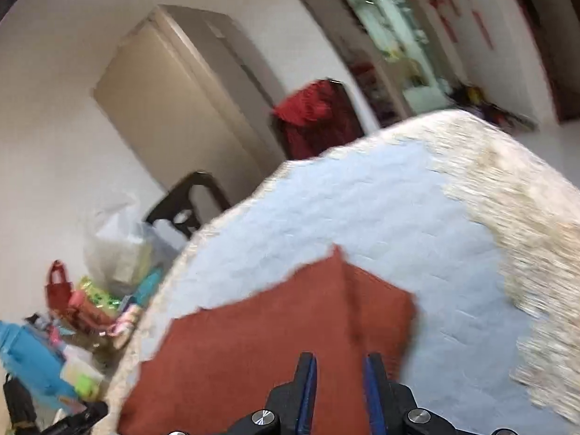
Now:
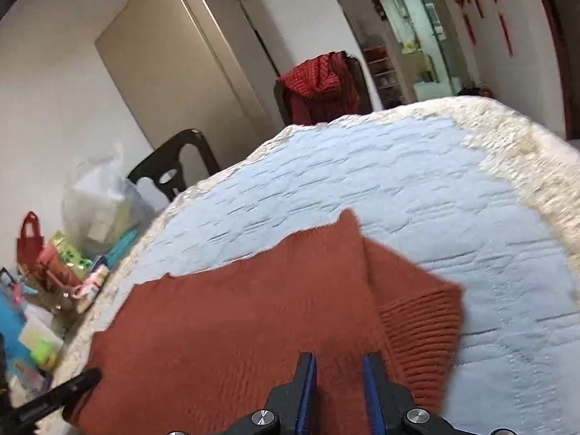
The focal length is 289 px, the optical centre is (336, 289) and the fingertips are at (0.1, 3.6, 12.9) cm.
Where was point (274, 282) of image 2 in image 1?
[286, 306]
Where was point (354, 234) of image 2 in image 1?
[341, 264]
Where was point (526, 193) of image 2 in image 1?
[475, 209]
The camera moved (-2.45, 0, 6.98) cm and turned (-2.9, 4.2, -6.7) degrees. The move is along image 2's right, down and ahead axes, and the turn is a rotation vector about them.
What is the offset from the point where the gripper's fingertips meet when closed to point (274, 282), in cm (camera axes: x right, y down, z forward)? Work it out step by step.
Match in image 1: (286, 306)
Lens distortion: too large to triangulate
Depth ≈ 20.4 cm
Right of the camera = (x − centre x) × depth ÷ focal length = (274 − 336) × 20.4 ÷ 289 = -4.4 cm
Down from the camera = (y − centre y) × depth ÷ focal length = (282 − 289) × 20.4 ÷ 289 = -0.5 cm
From the fingertips = (right, down, depth) − fingertips = (-4.4, -0.5, 20.4) − (0.1, 3.6, 12.9) = (-4.5, -4.1, 7.5) cm
Between the fingers? no
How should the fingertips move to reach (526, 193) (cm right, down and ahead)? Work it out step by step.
Match in image 1: (475, 209)
Lens distortion: too large to triangulate
Depth ≈ 18.0 cm
Right of the camera ≈ 14.7 cm
Down from the camera ≈ -7.5 cm
From the fingertips = (right, down, depth) − fingertips = (14.7, -7.5, 18.0) − (0.1, 3.6, 12.9) = (14.6, -11.1, 5.1) cm
Between the fingers? no
